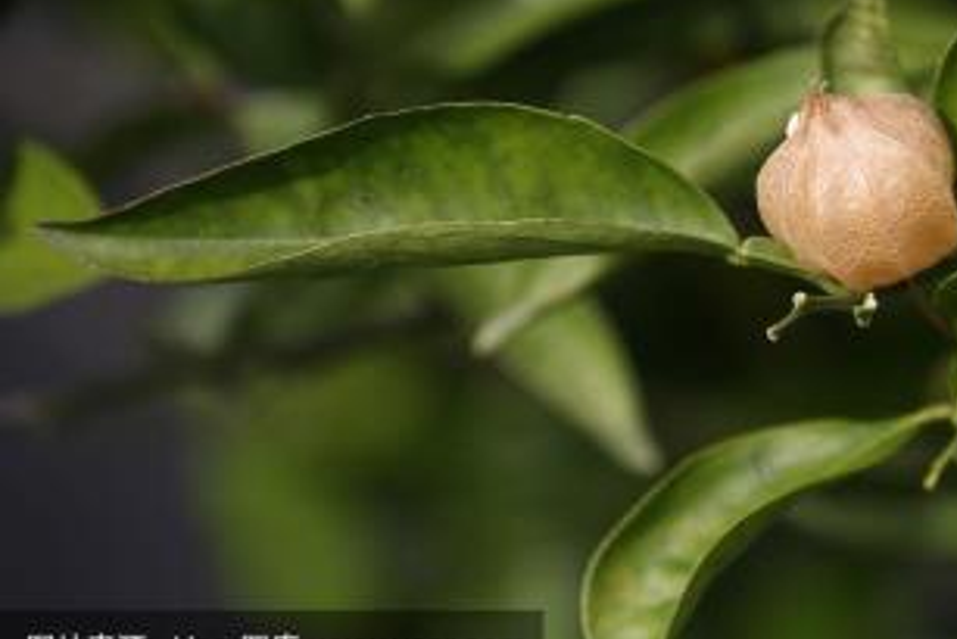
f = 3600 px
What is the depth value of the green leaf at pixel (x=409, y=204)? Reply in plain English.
0.425 m.
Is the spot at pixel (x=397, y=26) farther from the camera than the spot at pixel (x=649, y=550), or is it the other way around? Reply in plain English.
the spot at pixel (x=397, y=26)
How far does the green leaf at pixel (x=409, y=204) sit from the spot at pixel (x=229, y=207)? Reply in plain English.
Around 0.021 m, point to point.
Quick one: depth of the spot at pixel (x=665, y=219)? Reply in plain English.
Close to 0.430 m.
